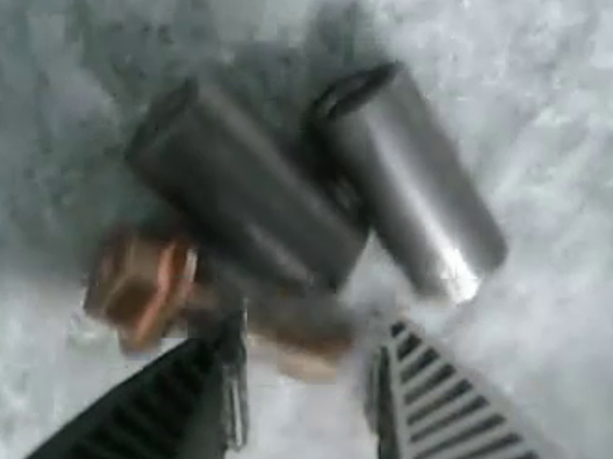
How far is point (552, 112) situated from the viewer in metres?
0.151

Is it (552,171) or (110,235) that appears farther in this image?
(552,171)

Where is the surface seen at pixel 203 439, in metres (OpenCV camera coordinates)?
(-0.014, 0.028, 0.110)

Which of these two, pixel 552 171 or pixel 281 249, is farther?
pixel 552 171

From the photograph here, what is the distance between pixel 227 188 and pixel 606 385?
0.092 m

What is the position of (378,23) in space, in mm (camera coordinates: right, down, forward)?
(12, -34, 136)

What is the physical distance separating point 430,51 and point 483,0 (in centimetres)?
1.3

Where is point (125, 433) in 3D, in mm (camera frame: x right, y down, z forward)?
(-22, 25, 104)

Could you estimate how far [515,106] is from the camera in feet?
0.485

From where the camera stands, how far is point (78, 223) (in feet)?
0.406

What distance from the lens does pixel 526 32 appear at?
5.76 inches

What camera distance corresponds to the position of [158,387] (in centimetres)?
11.3

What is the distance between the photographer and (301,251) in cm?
12.4

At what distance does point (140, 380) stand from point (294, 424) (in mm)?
38

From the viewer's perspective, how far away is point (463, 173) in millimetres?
135

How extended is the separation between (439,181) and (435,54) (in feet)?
0.080

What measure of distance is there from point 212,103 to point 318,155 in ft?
0.079

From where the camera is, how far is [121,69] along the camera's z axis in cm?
12.2

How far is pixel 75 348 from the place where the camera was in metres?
0.127

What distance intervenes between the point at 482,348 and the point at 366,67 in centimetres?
5.6
